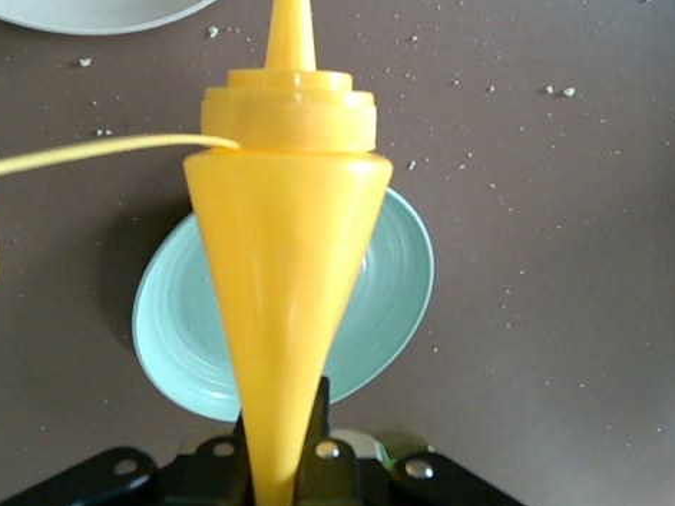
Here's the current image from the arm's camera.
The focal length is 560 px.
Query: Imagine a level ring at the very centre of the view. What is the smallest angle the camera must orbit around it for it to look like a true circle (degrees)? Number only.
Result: 39
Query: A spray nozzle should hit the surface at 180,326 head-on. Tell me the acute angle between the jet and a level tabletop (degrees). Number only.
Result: 70
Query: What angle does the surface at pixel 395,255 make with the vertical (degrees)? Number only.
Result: 67
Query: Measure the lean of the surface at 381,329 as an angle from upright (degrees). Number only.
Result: 59
